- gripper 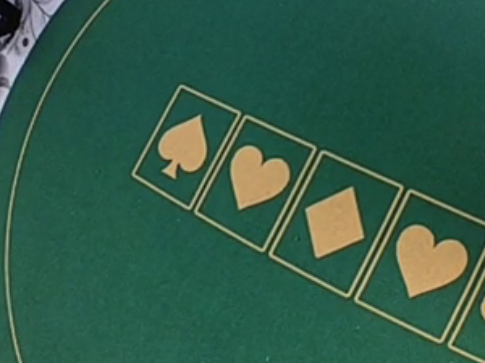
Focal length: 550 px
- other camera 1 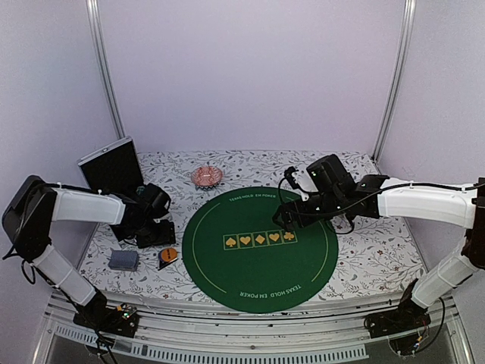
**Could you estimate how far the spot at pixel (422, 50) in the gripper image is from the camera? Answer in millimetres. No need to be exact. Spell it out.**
Two hundred forty-five millimetres.

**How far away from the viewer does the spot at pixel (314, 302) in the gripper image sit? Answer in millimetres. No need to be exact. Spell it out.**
Two hundred forty-one millimetres.

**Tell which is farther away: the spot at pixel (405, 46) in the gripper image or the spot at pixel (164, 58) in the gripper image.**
The spot at pixel (164, 58) in the gripper image.

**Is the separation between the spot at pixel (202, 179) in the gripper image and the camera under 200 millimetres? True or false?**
False.

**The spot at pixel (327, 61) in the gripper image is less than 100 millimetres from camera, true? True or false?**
False.

